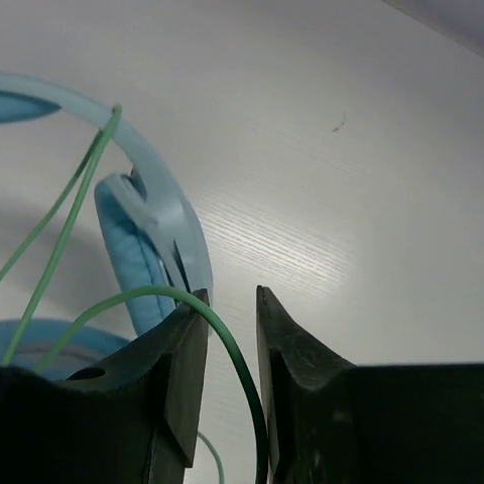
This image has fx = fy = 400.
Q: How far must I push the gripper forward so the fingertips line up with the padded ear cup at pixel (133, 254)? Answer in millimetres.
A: About 46 millimetres.
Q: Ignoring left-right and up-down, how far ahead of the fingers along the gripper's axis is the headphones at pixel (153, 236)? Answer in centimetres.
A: About 4.9 centimetres.
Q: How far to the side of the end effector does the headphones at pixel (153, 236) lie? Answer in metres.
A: Left by 0.040 metres.
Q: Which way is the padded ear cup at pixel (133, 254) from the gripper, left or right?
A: Left.
